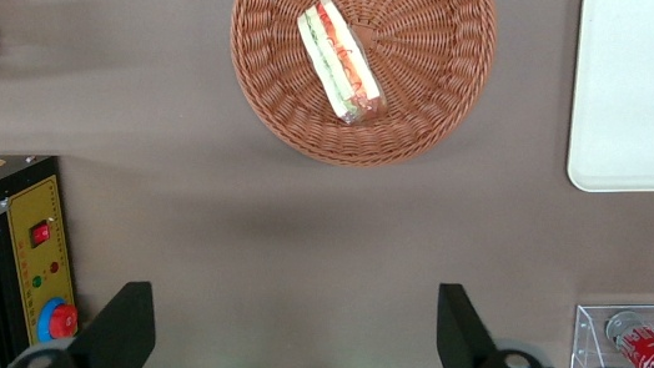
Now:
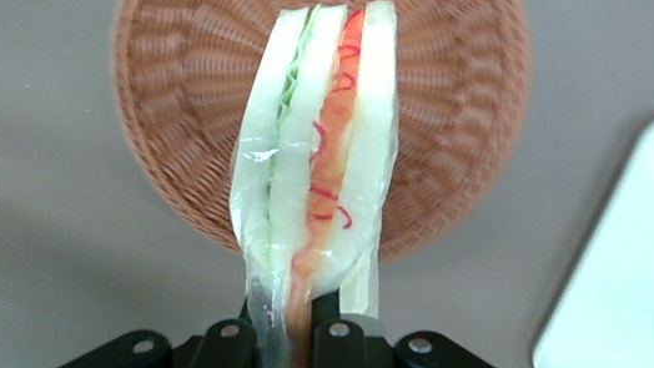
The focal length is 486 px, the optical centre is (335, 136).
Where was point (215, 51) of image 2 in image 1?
[291, 49]
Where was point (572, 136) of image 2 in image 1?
[538, 17]
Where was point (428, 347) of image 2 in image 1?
on the gripper
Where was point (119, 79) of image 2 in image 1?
[245, 84]
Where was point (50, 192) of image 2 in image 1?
[216, 179]
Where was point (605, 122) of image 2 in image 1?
[556, 0]
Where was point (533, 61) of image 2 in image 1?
out of view
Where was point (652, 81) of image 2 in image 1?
out of view
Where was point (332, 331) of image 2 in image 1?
on the gripper
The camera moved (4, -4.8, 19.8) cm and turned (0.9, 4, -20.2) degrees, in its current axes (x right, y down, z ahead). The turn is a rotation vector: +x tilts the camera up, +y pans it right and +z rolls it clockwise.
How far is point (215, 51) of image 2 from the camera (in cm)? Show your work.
Match in image 1: (291, 49)
Lens distortion: small
Corrected for the turn = (291, 49) rotated by (-0.9, -4, 20.2) degrees = (289, 40)
Disparity in x = 289 - 215 = 74 px
Pixels from centre = 289 - 335 = -46 px
Depth = (focal length * move right - pixels from centre * move ahead) / disparity = (486 * 4 - (-46) * 19.8) / 74 = (1944 - (-910.8)) / 74 = 2854.8 / 74 = 38.6 cm
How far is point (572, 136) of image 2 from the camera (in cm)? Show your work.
Match in image 1: (538, 17)
Lens distortion: small
Corrected for the turn = (538, 17) rotated by (-0.9, -4, 20.2) degrees = (525, 97)
Disparity in x = 525 - 572 = -47 px
Pixels from centre = 525 - 335 = 190 px
Depth = (focal length * move right - pixels from centre * move ahead) / disparity = (486 * 4 - 190 * 19.8) / (-47) = (1944 - 3762) / (-47) = -1818 / (-47) = 38.7 cm
